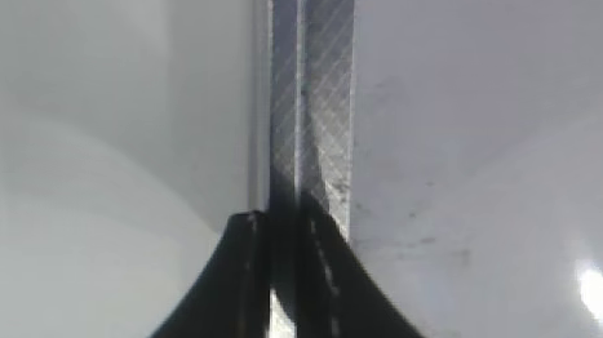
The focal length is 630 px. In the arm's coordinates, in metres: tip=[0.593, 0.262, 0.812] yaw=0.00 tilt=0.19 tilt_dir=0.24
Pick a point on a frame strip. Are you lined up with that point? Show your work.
Frame strip: pixel (283, 245)
Going straight down, the gripper lands at: (258, 206)
Gap right in the image ≈ 0.002 m
Gap up in the image ≈ 0.002 m
Image right, in the arm's axes = (cos(yaw), sin(yaw)) = (cos(0.00), sin(0.00)) = (1.000, 0.000)
Image up, in the arm's axes = (-sin(yaw), cos(yaw)) = (0.000, 1.000)
Move = gap right · image right + gap up · image up = 0.002 · (1.000, 0.000) + 0.002 · (0.000, 1.000) = (0.002, 0.002) m
New position = tip + move = (0.593, 0.262) + (0.002, 0.002) = (0.595, 0.264) m
Distance to move = √(0.002² + 0.002²) = 0.003 m
Lined up (within 0.02 m)? 0.003 < 0.02, so yes
